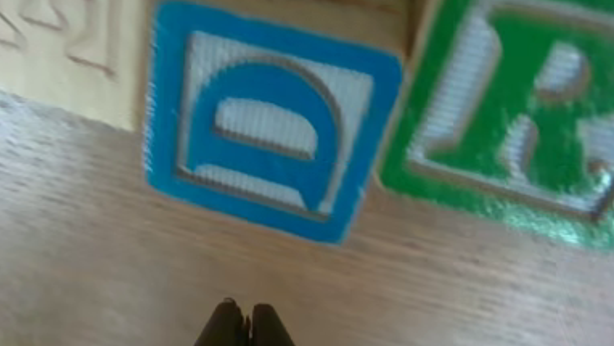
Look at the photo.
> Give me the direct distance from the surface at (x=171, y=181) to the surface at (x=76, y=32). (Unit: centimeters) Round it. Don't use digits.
Two centimetres
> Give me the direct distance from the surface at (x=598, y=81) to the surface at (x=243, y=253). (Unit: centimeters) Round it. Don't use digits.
Eight centimetres
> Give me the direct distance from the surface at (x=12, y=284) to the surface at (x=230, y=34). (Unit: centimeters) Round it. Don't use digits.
Thirteen centimetres
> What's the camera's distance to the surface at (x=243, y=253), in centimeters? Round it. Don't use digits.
Twelve centimetres
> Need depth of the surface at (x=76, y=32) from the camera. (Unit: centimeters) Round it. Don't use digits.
Six centimetres
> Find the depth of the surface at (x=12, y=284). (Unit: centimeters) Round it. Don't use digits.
Fourteen centimetres
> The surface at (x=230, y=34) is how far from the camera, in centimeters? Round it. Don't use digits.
Six centimetres
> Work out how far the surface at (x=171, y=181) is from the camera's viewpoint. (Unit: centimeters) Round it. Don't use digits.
Seven centimetres
